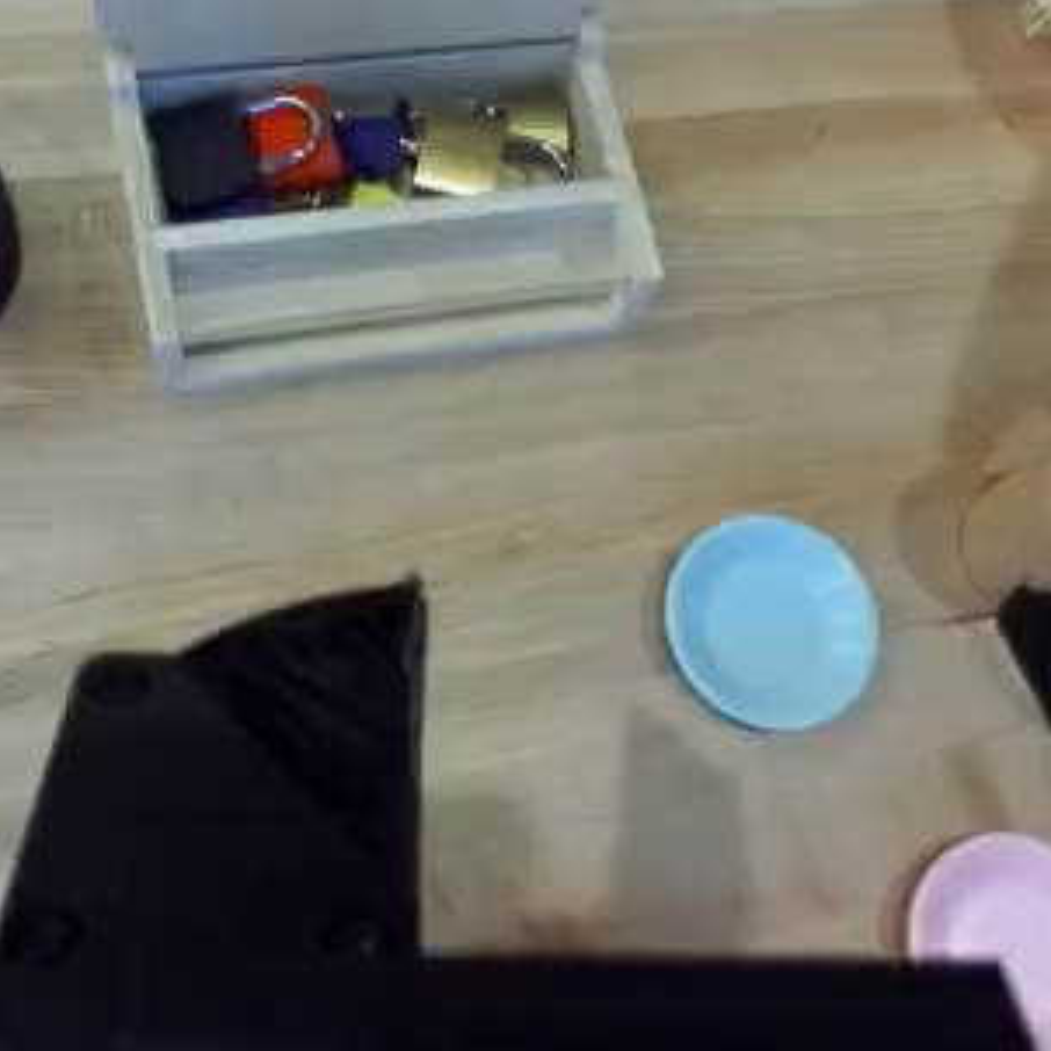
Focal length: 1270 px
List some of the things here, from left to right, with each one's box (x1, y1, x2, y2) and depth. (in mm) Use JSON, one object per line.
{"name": "padlock", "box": [146, 94, 261, 219], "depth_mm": 459}
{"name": "padlock", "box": [244, 84, 348, 195], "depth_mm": 463}
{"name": "padlock", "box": [334, 104, 411, 184], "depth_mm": 479}
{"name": "padlock", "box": [411, 108, 508, 195], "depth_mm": 479}
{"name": "padlock", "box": [505, 87, 574, 181], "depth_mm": 495}
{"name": "light blue plate", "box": [665, 515, 880, 731], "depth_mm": 462}

